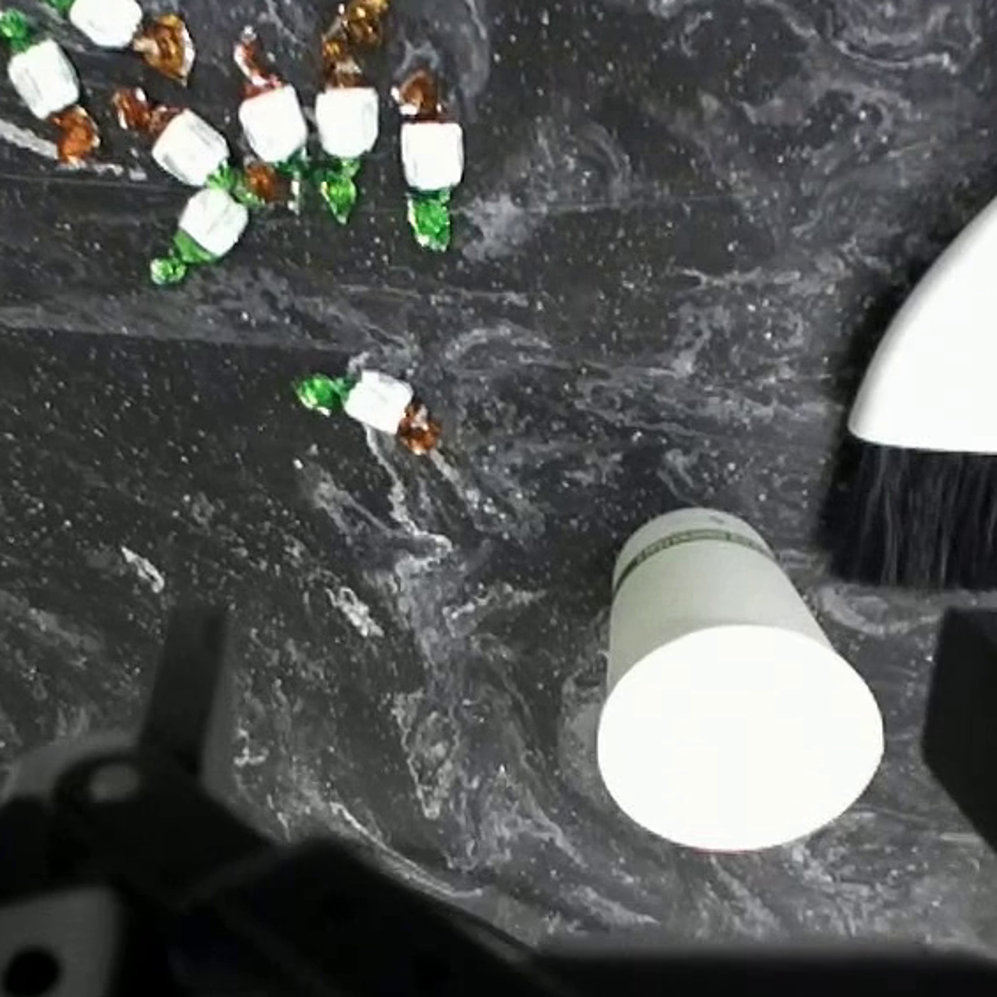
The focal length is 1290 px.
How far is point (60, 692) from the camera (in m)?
0.567
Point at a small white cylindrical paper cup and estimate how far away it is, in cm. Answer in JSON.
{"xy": [731, 682], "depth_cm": 40.3}
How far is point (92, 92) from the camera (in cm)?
45.3
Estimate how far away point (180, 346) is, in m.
0.492
